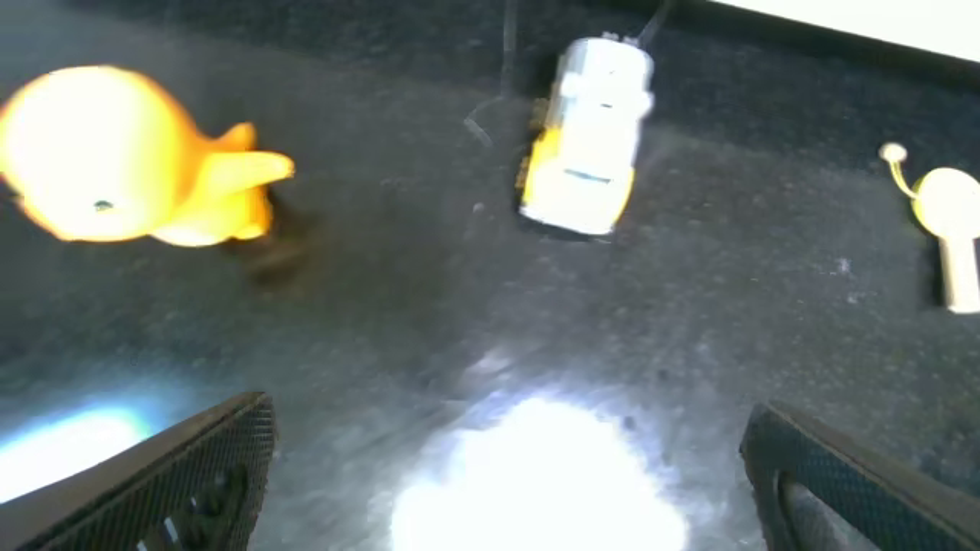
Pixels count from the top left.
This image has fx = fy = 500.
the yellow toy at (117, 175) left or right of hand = Left
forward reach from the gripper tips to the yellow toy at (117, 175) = 10.7 cm
